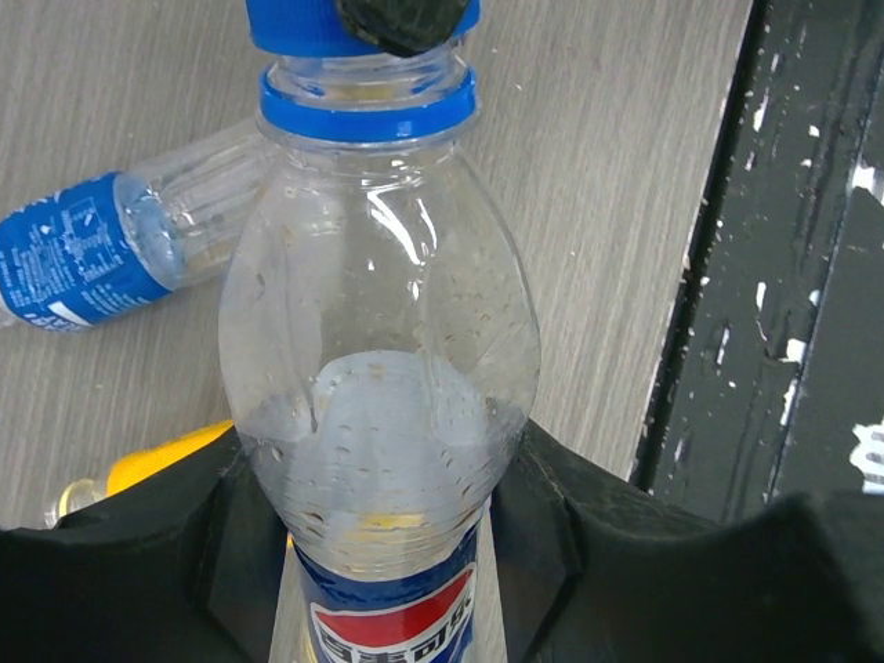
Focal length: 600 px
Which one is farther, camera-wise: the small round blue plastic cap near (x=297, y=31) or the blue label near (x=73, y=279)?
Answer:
the blue label
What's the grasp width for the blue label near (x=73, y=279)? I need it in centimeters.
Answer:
6.4 cm
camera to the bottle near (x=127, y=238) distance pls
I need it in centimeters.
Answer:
27.1 cm
